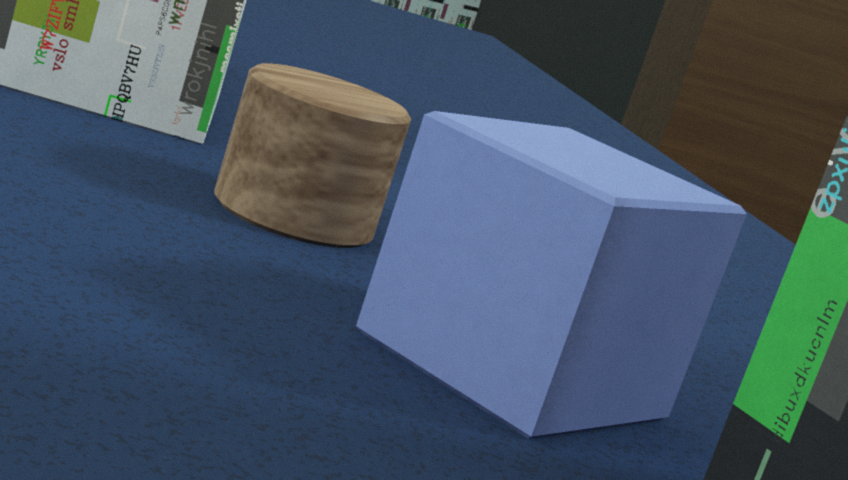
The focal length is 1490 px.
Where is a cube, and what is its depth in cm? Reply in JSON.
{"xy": [546, 274], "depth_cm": 28.3}
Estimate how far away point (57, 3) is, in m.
0.42
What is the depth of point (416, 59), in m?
0.75
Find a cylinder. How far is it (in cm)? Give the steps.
Location: (311, 156)
Endpoints: (231, 133), (390, 181)
Size in the image = √((390 − 231)² + (181 − 133)²) = 166 px
True size ≈ 4.1 cm
Depth = focal length × true size ÷ size in the image = 1490 × 4.1 ÷ 166 = 36.8 cm
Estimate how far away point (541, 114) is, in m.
0.70
